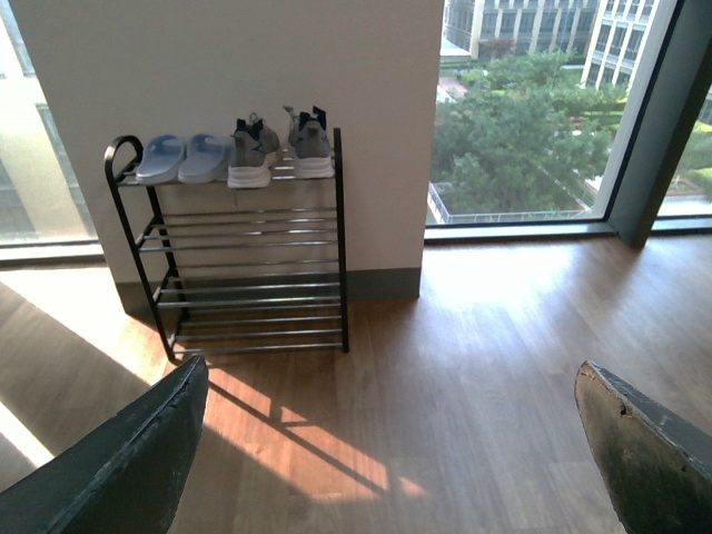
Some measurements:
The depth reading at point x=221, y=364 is 1.129 m.
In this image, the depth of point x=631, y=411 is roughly 0.081 m.
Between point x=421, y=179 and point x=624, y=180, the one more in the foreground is point x=421, y=179.
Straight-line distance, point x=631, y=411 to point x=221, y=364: 1.139 m.
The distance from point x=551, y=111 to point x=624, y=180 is 0.409 m.
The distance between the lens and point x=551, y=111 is 1.452 m.
